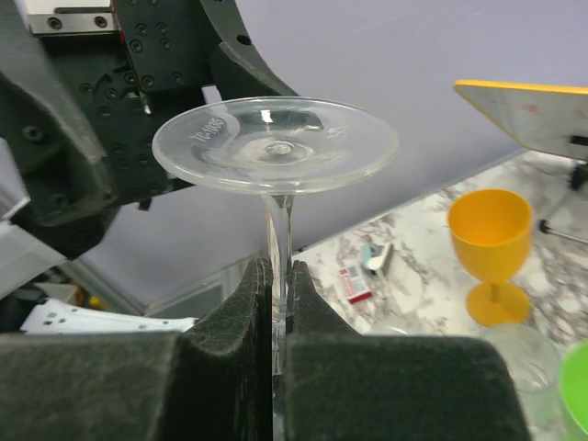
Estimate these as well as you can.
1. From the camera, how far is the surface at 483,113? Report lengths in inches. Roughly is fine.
Approximately 20 in.
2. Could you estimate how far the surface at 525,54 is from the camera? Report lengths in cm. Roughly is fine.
The surface at 525,54 sits about 60 cm away.
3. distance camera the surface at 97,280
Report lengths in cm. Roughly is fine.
71 cm or so.
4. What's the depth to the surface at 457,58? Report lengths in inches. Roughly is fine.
Its depth is about 23 in.
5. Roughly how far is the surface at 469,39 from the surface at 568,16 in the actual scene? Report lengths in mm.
Close to 169 mm.
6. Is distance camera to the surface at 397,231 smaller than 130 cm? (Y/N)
Y
